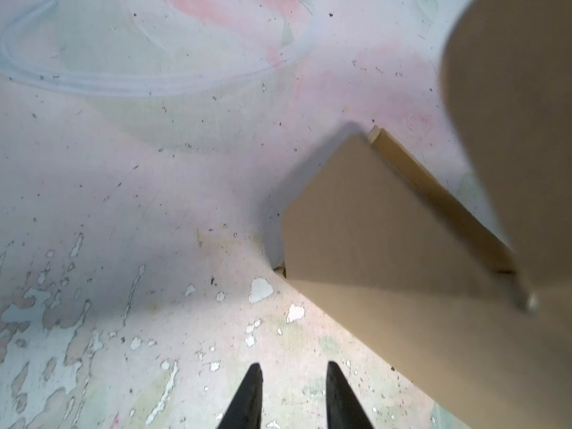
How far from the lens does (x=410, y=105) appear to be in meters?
0.284

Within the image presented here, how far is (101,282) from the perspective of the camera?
0.177 meters

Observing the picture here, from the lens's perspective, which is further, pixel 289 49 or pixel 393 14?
pixel 393 14

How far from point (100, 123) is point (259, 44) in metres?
0.158

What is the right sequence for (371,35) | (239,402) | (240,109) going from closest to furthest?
(239,402)
(240,109)
(371,35)

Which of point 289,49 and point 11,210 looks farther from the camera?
point 289,49

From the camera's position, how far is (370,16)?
11.72 inches

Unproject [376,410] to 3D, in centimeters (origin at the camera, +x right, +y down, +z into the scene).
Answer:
(8.1, 16.3, 19.9)

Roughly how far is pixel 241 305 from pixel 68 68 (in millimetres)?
225

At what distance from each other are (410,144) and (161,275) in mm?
276

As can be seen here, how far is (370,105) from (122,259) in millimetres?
273

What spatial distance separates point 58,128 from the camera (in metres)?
0.194

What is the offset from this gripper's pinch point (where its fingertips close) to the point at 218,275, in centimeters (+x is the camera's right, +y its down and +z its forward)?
(-5.7, -1.1, 10.6)

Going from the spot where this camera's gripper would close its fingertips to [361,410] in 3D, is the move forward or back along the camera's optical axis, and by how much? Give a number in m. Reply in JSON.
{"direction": "back", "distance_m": 0.025}

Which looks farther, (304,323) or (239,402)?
(304,323)

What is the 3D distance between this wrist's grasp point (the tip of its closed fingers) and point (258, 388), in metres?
0.016

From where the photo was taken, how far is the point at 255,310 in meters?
0.195

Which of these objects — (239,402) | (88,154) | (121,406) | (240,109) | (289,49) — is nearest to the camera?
(239,402)

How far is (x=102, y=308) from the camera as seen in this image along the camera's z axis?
0.173 metres

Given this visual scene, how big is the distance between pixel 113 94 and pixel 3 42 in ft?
0.260

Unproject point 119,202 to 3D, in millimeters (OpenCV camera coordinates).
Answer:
(-129, -8, 191)

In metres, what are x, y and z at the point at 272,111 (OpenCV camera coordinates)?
(-0.013, -0.090, 0.239)

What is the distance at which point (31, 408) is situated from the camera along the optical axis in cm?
15.2

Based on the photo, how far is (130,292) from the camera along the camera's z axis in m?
0.179

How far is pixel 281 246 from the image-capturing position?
0.698ft

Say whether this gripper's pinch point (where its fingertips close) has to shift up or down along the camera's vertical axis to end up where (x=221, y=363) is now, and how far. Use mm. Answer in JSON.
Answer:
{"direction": "down", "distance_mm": 50}
